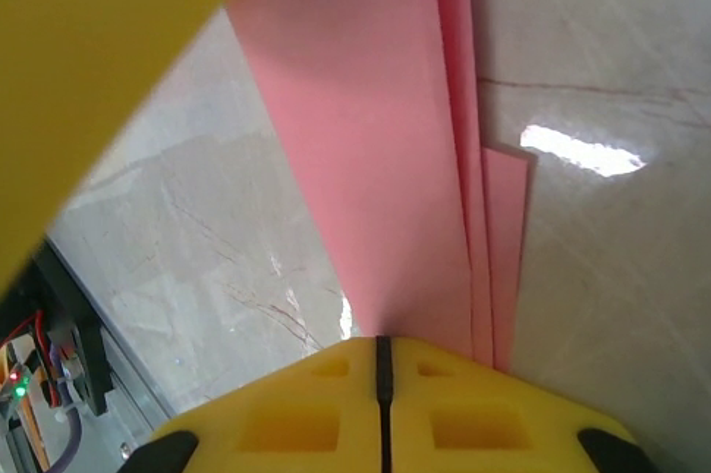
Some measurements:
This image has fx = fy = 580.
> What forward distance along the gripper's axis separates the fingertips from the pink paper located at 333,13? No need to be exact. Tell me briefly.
1cm forward.
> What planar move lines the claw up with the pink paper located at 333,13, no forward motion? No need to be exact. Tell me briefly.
Go 1cm to the left and 6cm up.
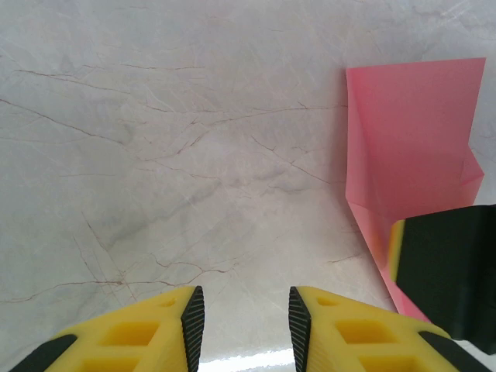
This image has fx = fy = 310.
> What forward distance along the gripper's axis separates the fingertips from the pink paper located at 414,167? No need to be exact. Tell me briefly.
12cm forward.
